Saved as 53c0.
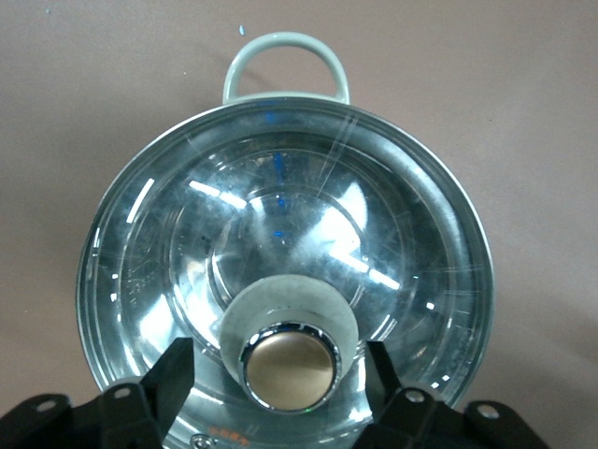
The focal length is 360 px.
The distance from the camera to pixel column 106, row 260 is 8.0 inches.
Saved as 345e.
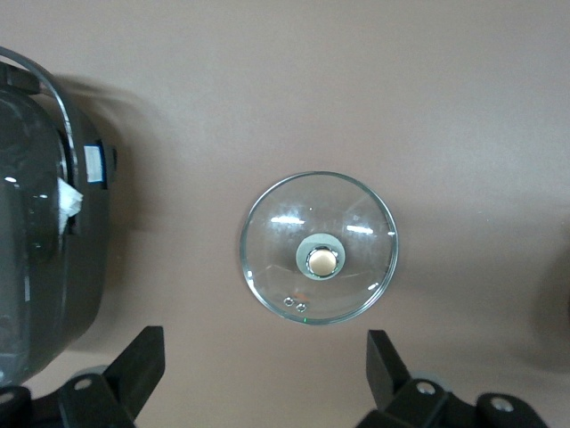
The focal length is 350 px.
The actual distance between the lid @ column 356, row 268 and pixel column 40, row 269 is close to 16.0 inches.
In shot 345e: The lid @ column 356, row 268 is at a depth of 21.1 inches.
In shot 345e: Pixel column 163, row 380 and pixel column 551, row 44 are 30.8 inches apart.
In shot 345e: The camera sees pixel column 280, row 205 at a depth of 20.5 inches.
